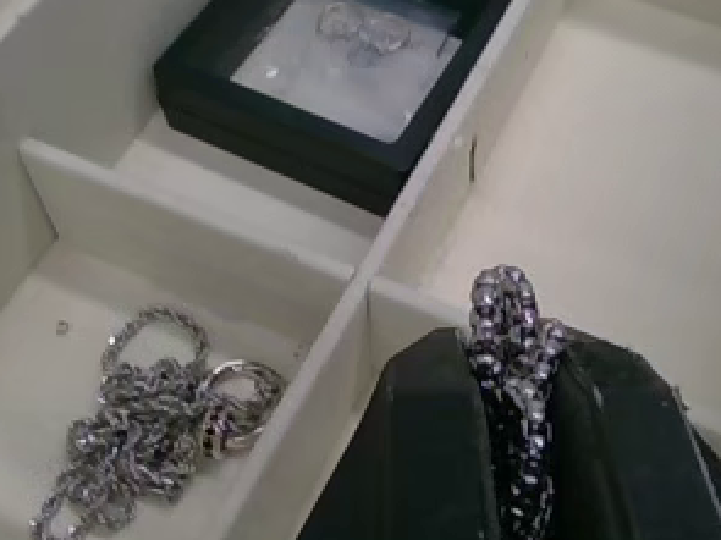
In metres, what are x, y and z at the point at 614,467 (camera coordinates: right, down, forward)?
(0.018, 0.014, 0.069)

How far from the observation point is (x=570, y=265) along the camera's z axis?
219 millimetres

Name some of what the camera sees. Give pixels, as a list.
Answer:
- chain [138, 423]

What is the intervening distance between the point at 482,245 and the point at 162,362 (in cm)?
7.5

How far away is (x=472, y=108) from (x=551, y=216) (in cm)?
3.6

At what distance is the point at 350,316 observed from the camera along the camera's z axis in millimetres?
178

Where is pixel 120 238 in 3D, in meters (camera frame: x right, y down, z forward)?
(-0.051, -0.007, 0.208)

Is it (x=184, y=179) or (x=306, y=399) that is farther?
(x=184, y=179)

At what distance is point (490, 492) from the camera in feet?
0.220

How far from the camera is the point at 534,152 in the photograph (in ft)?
0.779

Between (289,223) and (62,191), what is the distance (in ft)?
0.171

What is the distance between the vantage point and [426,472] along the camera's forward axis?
0.068 m

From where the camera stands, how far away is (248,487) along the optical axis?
162 mm

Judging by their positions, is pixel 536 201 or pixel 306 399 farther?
pixel 536 201

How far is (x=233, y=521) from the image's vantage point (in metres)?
0.159

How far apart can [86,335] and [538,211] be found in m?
0.106

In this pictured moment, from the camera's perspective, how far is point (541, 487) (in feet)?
0.258

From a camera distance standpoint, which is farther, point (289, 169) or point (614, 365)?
point (289, 169)
